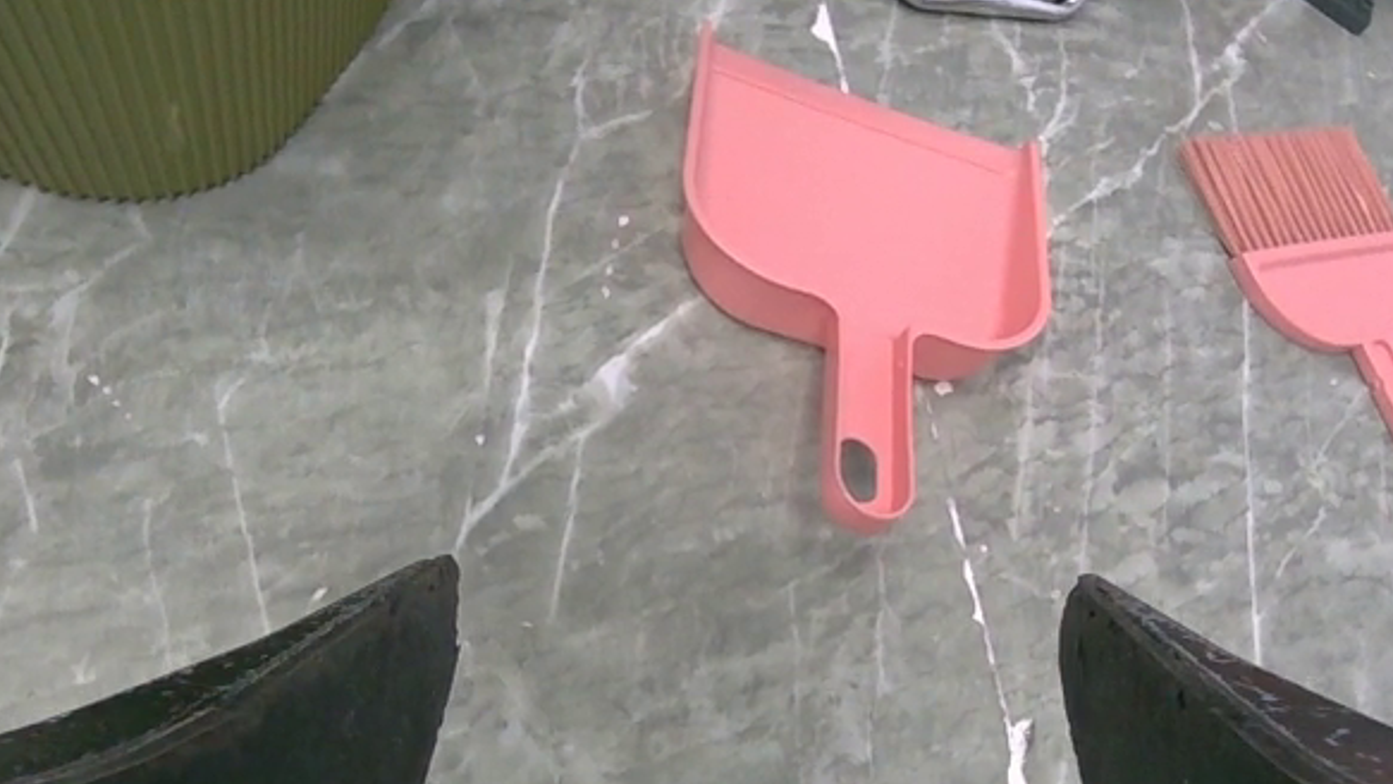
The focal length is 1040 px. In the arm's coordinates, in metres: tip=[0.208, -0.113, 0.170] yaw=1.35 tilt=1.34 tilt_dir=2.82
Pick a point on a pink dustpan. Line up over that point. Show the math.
Pink dustpan: pixel (868, 221)
Where the gripper would land: (560, 753)
Error right in the image ≈ 0.094 m
Error up in the image ≈ 0.202 m
Image right, in the arm's axes = (cos(yaw), sin(yaw)) = (cos(1.35), sin(1.35)) = (0.219, 0.976)
Image up, in the arm's axes = (-sin(yaw), cos(yaw)) = (-0.976, 0.219)
Move = error right · image right + error up · image up = 0.094 · (0.219, 0.976) + 0.202 · (-0.976, 0.219) = (-0.177, 0.136) m
New position = tip + move = (0.208, -0.113) + (-0.177, 0.136) = (0.031, 0.023) m
Distance to move = √((-0.177)² + 0.136²) = 0.223 m
Lined up before the move (within 0.02 m)? 0.223 ≥ 0.02, so no
